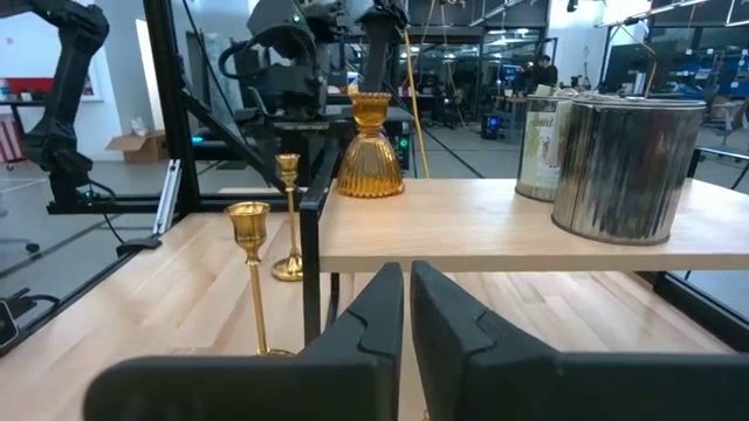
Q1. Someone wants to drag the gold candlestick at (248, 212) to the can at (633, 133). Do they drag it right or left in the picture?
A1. right

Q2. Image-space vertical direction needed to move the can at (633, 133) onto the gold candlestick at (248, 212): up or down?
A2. down

